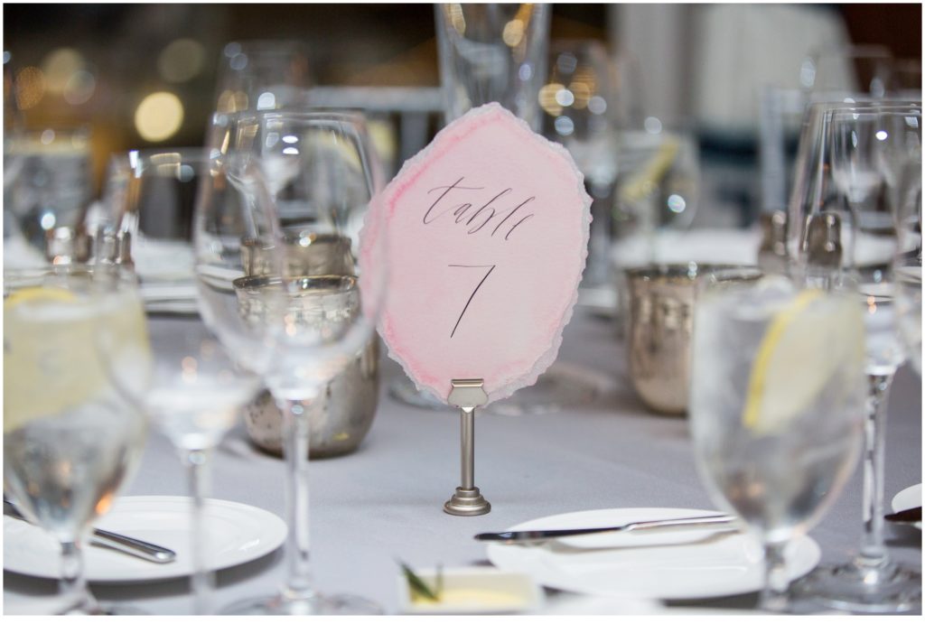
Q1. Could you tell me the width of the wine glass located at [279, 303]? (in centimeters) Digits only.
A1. 8.3

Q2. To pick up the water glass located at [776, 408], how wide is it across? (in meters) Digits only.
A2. 0.070

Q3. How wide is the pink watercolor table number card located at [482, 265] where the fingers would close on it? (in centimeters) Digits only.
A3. 11.1

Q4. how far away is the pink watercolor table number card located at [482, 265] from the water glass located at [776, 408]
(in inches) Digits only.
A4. 8.9

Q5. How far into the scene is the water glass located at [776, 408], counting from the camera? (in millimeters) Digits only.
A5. 710

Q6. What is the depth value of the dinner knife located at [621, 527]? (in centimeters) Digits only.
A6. 84.2

